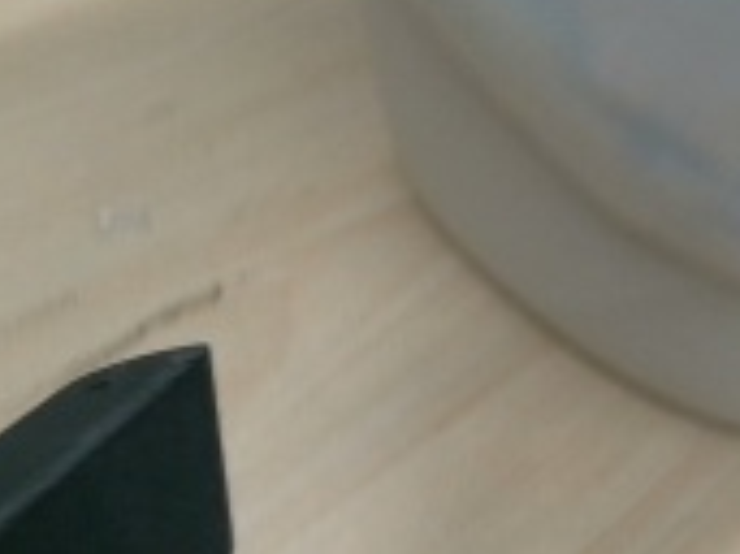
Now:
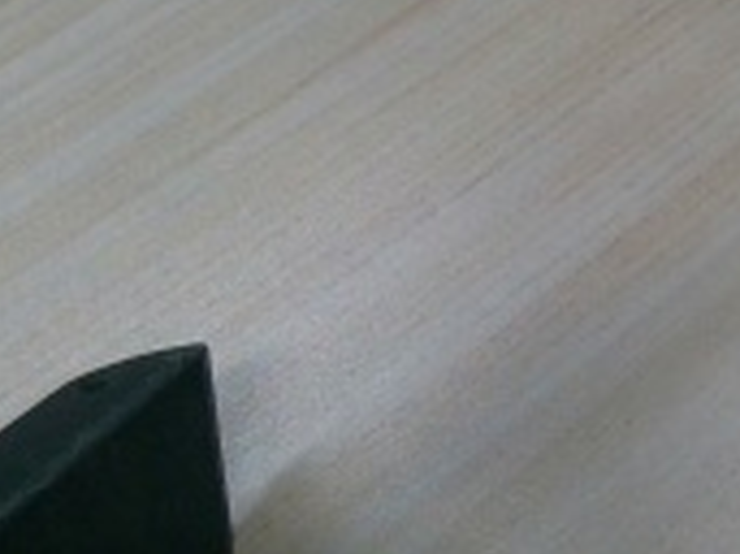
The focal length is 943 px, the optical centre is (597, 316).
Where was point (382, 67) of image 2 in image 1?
[366, 504]
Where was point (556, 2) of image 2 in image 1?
[473, 458]
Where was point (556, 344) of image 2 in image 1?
out of view
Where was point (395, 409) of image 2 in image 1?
out of view
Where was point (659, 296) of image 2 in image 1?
out of view
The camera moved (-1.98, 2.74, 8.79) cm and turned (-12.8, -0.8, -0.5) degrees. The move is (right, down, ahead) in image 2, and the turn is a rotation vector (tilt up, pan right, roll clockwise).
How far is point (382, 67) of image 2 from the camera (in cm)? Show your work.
Match in image 1: (366, 504)
Lens distortion: small
Without the rotation = (366, 504) rotated by (12.8, 0.8, 0.5) degrees = (383, 289)
Parallax in y = 289 - 67 = 222 px
Pixels from centre = 289 - 316 = -27 px
Depth = (focal length × move down - pixels from centre × move ahead) / parallax = (943 × 2.74 - (-27) × 8.79) / 222 = (2583.82 - (-237.33)) / 222 = 2821.15 / 222 = 12.7 cm
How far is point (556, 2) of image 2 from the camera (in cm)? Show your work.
Match in image 1: (473, 458)
Lens distortion: small
Without the rotation = (473, 458) rotated by (12.8, 0.8, 0.5) degrees = (487, 245)
Parallax in y = 245 - 2 = 243 px
Pixels from centre = 245 - 316 = -71 px
Depth = (focal length × move down - pixels from centre × move ahead) / parallax = (943 × 2.74 - (-71) × 8.79) / 243 = (2583.82 - (-624.09)) / 243 = 3207.91 / 243 = 13.2 cm
